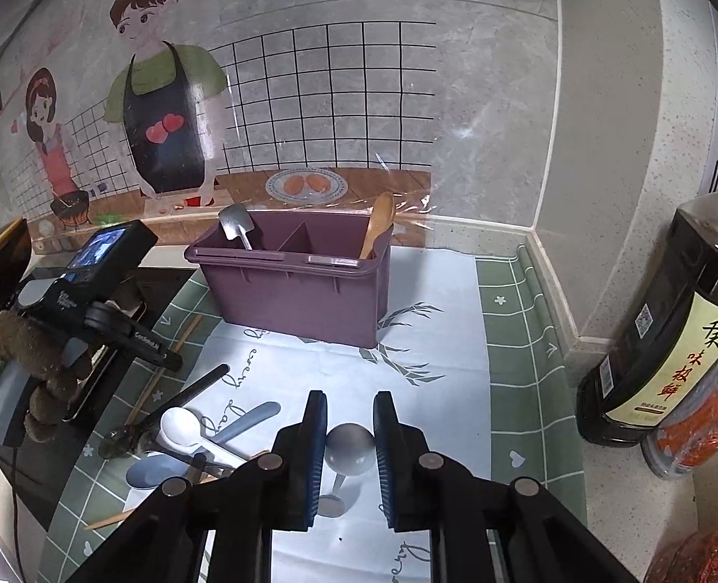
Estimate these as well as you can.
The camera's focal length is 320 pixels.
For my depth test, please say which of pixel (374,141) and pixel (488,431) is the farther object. pixel (374,141)
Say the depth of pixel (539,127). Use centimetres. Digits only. 30.0
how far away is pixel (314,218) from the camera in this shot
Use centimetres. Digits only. 32.1
